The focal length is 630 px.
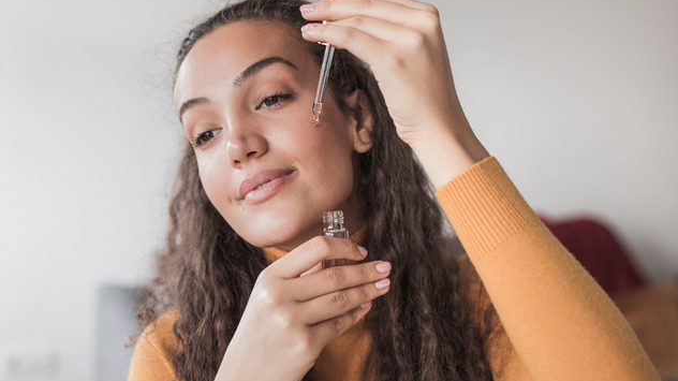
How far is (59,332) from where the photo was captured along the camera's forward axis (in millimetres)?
2522

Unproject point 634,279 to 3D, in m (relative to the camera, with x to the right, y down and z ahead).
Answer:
(1.33, 0.40, 2.83)

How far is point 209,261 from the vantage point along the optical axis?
118cm

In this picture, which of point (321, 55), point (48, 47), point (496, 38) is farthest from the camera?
point (496, 38)

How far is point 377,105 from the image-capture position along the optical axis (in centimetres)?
118

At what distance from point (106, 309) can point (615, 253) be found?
2139mm

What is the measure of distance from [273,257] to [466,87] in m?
2.07

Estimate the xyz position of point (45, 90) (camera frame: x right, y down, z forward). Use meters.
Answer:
(-1.16, -0.39, 2.49)

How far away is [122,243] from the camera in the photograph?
2.57 meters

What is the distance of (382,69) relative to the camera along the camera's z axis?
2.45 ft

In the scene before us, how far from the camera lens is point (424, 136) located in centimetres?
78

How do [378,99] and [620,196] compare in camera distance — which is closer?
[378,99]

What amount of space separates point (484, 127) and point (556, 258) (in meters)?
2.30

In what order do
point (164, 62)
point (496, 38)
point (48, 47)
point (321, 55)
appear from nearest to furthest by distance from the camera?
point (321, 55) < point (164, 62) < point (48, 47) < point (496, 38)

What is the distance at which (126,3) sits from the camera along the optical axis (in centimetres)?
255

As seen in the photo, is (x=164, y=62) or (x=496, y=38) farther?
(x=496, y=38)

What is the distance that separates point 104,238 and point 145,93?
61 centimetres

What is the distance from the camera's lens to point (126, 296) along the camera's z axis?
2.04m

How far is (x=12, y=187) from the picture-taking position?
246 cm

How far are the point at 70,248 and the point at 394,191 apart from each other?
1.80m

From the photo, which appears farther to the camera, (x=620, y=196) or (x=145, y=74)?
(x=620, y=196)

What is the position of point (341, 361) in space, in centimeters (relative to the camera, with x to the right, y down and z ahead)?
(0, 30, 111)

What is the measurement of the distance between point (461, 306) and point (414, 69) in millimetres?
562
